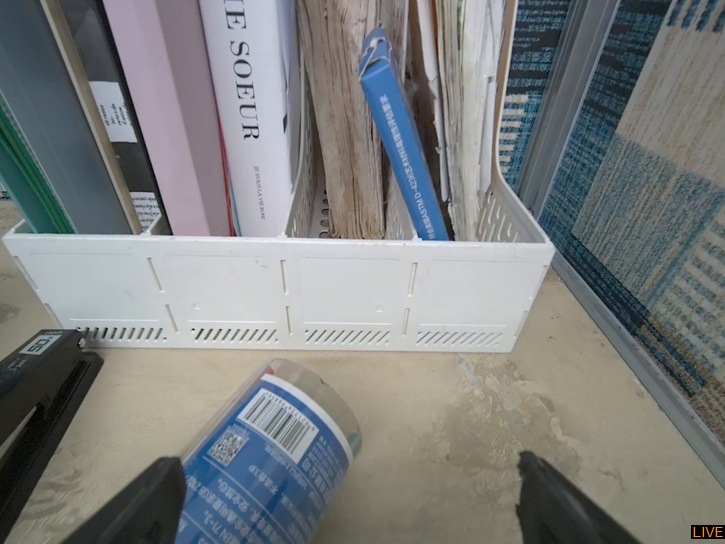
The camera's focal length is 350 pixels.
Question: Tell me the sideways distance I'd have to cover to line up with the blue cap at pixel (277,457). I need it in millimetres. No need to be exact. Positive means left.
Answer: 30

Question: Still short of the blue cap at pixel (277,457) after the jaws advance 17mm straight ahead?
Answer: Yes

